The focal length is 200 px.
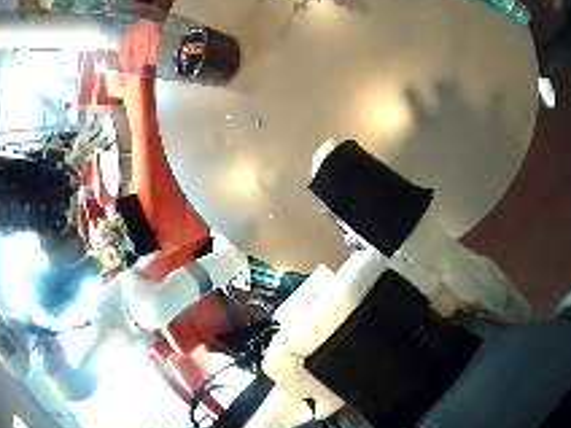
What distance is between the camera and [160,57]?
0.694 ft

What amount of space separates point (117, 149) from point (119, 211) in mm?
973

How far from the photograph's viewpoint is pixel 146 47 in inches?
7.19

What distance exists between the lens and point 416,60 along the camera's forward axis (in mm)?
200

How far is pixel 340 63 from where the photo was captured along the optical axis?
24.9 centimetres

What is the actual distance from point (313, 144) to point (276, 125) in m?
0.079

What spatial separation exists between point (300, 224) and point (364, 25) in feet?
1.139

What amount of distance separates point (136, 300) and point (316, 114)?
51.3 centimetres

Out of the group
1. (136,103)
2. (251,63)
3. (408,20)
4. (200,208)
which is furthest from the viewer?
(136,103)

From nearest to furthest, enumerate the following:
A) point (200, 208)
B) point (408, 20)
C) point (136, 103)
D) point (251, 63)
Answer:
point (408, 20) < point (251, 63) < point (200, 208) < point (136, 103)

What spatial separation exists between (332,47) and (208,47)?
8.28 inches

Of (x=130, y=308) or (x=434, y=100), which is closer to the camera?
(x=434, y=100)

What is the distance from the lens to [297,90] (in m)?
0.295

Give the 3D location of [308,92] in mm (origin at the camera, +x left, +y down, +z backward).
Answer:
(-41, -192, -289)

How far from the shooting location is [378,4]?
0.602ft

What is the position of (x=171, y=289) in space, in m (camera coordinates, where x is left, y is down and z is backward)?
(0.254, 0.184, -0.419)

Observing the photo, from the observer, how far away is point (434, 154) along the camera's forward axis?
0.234 meters

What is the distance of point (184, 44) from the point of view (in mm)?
226

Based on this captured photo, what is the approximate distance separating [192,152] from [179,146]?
0.219ft

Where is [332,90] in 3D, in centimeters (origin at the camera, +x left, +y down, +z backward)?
(-7.7, -18.4, -27.0)

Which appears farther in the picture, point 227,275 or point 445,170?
point 227,275

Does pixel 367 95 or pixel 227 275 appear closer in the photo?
pixel 367 95

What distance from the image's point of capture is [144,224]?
100.2 centimetres
